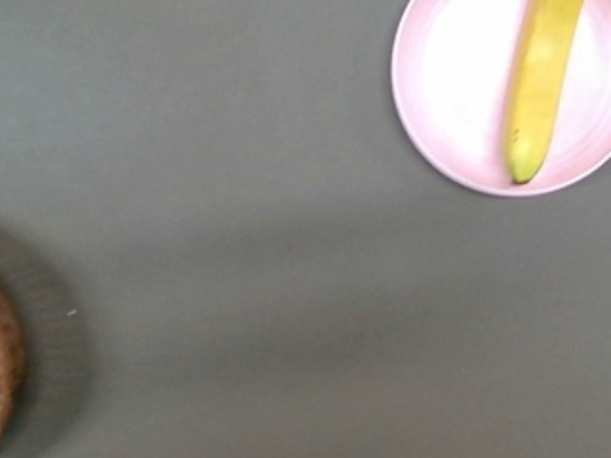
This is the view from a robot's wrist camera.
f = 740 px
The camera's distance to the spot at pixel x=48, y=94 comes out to 66.0 cm.
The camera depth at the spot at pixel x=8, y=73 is 66.4 cm.
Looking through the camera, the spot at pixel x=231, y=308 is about 66.2 cm away.
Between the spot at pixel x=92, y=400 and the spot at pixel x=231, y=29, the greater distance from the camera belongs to the spot at pixel x=92, y=400.
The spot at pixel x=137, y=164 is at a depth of 65.5 cm.
